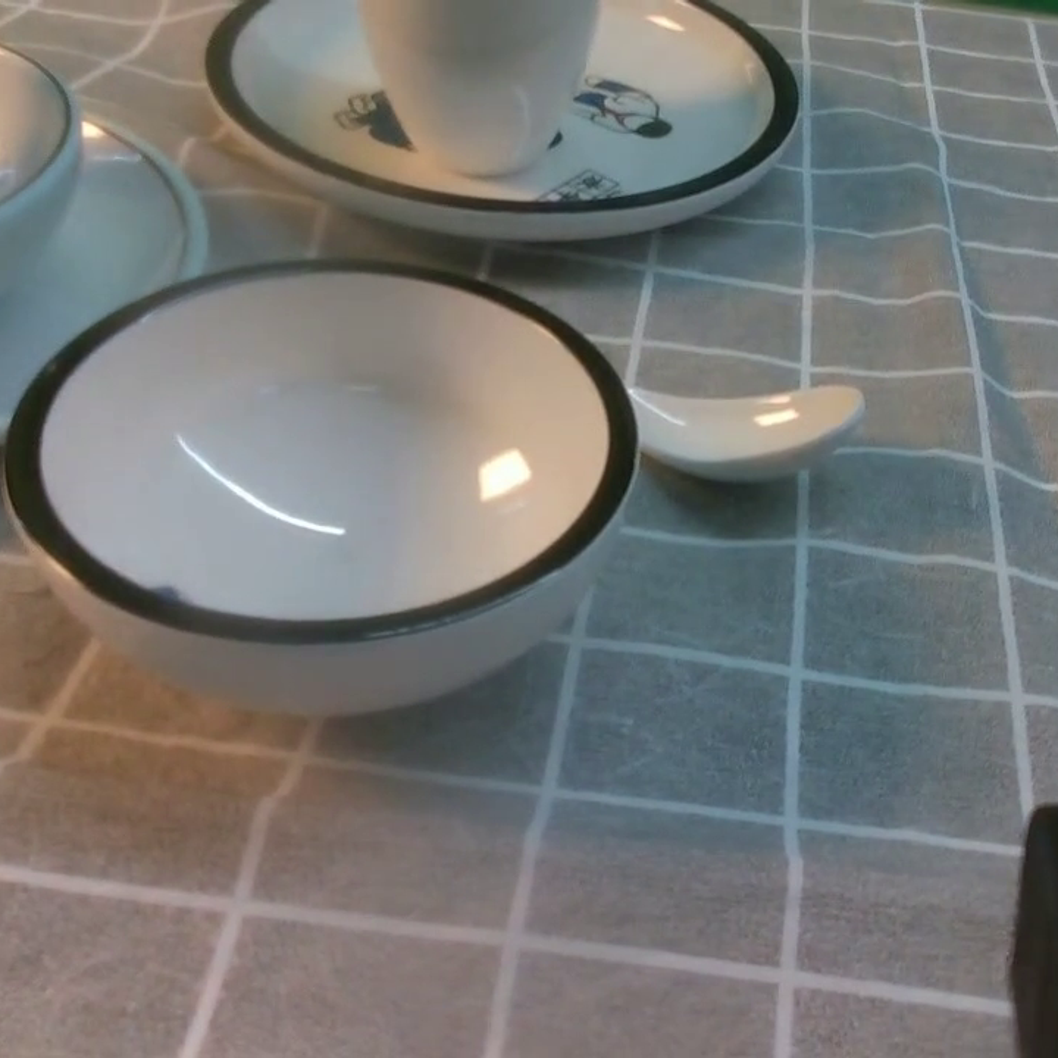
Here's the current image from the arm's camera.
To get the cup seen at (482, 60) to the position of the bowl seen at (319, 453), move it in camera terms 1.7 cm to the left, 12.0 cm down and 9.8 cm back.
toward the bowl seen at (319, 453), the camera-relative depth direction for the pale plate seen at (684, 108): closer
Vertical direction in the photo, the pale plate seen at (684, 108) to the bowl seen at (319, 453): down.
